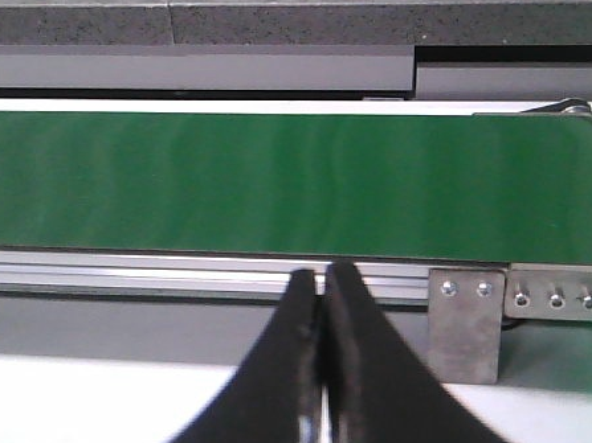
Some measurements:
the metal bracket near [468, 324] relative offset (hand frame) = Right 7 cm, down 12 cm, forward 15 cm
